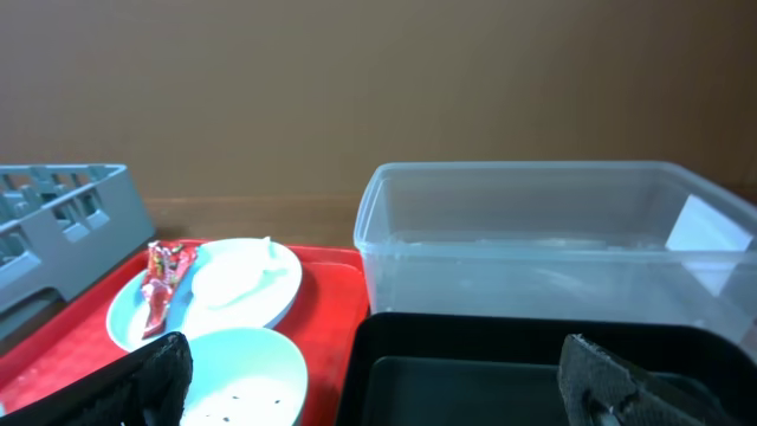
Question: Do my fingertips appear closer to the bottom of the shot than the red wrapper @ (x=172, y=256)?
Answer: Yes

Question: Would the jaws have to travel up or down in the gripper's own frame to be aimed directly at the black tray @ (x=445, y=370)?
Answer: Down

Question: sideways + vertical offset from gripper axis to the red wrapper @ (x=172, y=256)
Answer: 23.3 centimeters left, then 15.5 centimeters down

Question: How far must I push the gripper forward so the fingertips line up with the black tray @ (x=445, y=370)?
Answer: 15.2 centimeters

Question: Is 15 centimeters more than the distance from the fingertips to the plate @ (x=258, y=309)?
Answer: No

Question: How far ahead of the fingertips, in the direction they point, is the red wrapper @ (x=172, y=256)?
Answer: 30.0 centimeters

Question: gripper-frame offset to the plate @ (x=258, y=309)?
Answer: 11.4 centimeters left, then 16.8 centimeters down, then 22.5 centimeters forward

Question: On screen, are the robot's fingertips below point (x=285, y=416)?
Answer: No

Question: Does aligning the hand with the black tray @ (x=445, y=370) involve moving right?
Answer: Yes

